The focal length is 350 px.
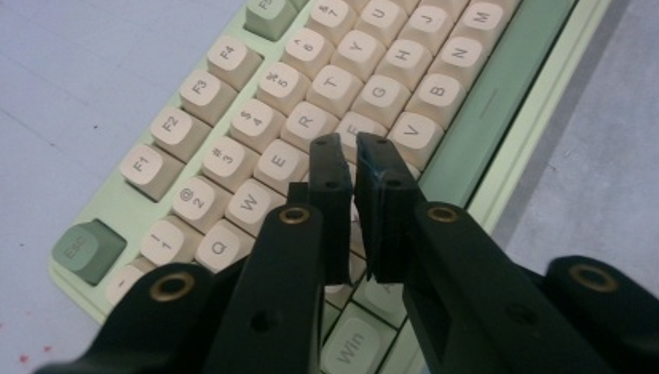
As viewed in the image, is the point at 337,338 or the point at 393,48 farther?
the point at 393,48

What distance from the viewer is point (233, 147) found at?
0.13 metres

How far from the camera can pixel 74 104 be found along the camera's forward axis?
0.684 feet

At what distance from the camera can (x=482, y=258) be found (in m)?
0.06

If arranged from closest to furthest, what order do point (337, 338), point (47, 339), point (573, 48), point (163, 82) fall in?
1. point (337, 338)
2. point (573, 48)
3. point (47, 339)
4. point (163, 82)

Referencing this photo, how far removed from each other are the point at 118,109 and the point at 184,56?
4.8cm

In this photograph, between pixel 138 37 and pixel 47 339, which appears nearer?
pixel 47 339

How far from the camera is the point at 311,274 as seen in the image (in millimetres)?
61

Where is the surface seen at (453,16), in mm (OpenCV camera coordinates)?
(51, -70, 140)

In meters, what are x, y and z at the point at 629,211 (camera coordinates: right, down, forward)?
(0.111, 0.009, 0.127)

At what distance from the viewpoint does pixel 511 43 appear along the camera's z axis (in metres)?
0.13

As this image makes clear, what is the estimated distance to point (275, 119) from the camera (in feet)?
0.44

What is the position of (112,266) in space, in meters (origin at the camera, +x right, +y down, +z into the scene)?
(-0.082, 0.030, 0.131)

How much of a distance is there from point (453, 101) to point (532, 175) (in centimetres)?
4.7

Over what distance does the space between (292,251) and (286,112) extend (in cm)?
8.4

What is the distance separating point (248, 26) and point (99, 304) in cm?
12.9

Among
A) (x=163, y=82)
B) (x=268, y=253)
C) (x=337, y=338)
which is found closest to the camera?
(x=268, y=253)

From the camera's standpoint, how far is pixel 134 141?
189 mm

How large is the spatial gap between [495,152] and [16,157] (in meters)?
0.26

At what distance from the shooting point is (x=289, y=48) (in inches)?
5.57

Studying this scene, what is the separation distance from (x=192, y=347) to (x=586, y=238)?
13.8 centimetres

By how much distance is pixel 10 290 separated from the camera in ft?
0.56
